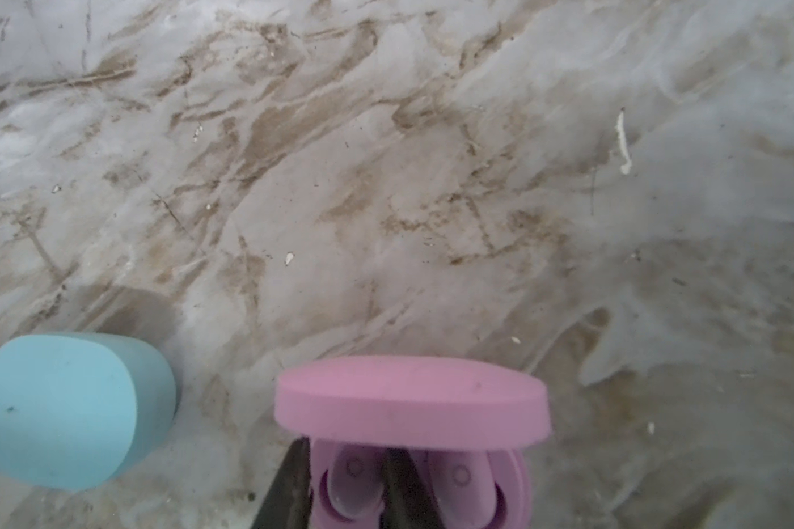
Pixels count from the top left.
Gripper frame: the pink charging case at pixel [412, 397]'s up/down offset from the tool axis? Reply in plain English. In the eye-in-hand camera, the up/down gap between the gripper's aim and the pink charging case at pixel [412, 397] is 3.4 cm up.
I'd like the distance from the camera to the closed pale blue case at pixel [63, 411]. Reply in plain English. The closed pale blue case at pixel [63, 411] is at a depth of 11.2 cm.
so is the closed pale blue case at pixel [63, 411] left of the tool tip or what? Yep.
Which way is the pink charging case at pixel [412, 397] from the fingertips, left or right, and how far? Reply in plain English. The arm's lateral step to align the jaws with the pink charging case at pixel [412, 397] is 1.3 cm right.
